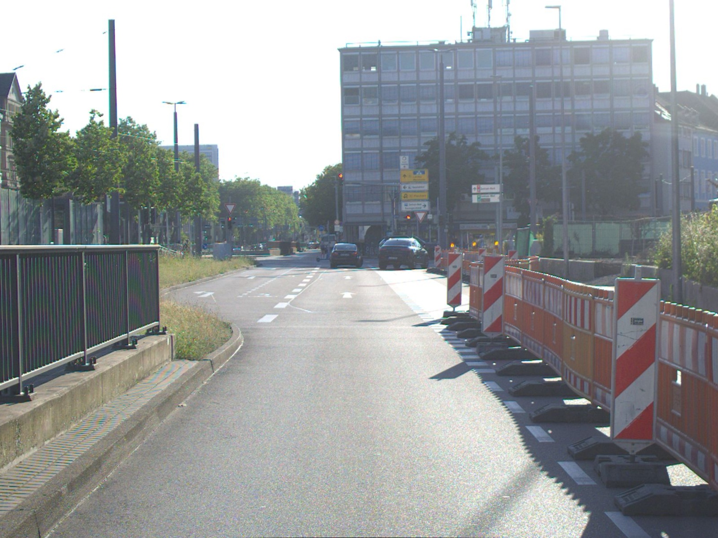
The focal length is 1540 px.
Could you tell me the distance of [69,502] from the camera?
8376 millimetres

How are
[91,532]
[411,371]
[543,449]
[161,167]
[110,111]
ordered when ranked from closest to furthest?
[91,532], [543,449], [411,371], [110,111], [161,167]

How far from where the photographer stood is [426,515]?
341 inches

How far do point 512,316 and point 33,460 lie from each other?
38.9 ft

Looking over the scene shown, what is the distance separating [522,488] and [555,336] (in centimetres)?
791

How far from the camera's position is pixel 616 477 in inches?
379

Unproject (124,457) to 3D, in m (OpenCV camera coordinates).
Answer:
(-1.57, 1.25, 10.28)

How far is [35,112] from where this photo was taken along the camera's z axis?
139ft

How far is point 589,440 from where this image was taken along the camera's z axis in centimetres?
1194

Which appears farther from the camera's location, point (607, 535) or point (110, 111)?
point (110, 111)

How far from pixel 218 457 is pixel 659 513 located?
3620 millimetres

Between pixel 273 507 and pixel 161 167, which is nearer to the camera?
pixel 273 507

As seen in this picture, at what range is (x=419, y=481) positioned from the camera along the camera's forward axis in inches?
390

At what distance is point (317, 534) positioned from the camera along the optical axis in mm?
8090

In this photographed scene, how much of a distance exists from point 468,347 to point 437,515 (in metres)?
12.7

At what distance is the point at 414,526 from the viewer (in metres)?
8.36

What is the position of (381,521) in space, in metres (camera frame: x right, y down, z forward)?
(0.13, 1.39, 8.56)

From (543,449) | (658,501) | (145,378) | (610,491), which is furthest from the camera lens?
(145,378)

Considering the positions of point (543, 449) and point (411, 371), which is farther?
point (411, 371)

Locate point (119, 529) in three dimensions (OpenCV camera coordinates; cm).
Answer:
(-126, 137, 810)

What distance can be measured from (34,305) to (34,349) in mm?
291

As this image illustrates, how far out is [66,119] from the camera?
42.2 meters

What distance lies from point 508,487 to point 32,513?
3.18 meters
